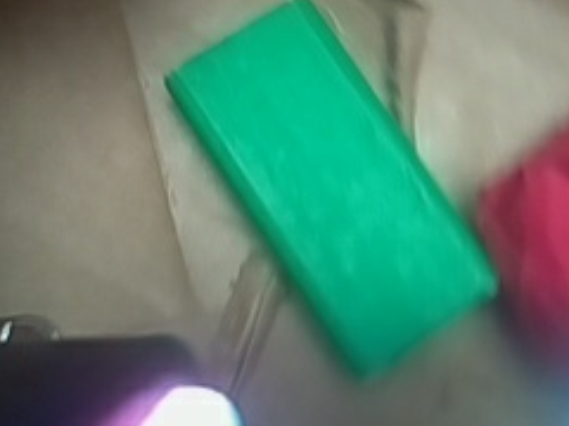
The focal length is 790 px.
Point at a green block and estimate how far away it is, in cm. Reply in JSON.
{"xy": [333, 181], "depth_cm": 13.8}
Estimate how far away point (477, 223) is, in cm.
14.3
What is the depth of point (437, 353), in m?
0.14
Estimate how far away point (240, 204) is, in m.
0.14
